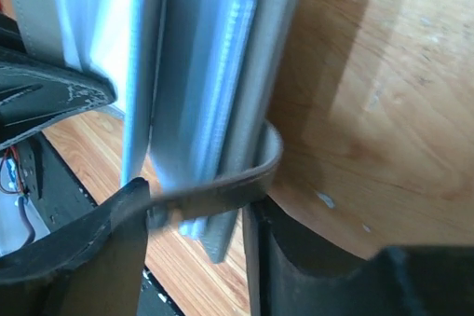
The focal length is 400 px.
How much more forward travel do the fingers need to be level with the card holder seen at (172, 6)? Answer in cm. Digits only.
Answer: 3.8
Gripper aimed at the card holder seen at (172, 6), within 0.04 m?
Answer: no
